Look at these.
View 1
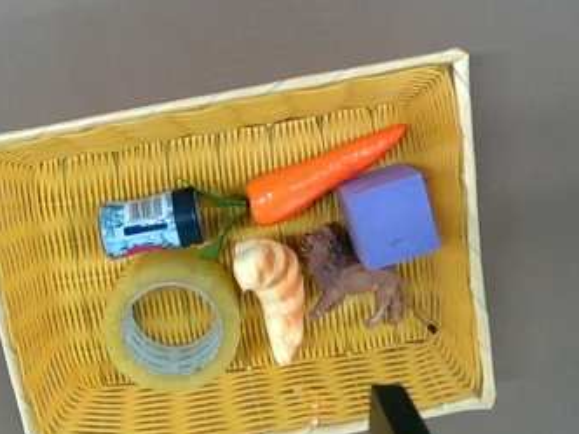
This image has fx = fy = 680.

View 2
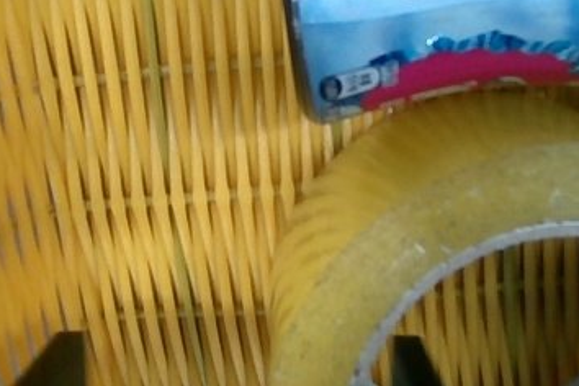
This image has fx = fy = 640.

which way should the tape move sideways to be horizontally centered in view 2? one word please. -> Left
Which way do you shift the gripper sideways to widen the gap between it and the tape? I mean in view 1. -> Right
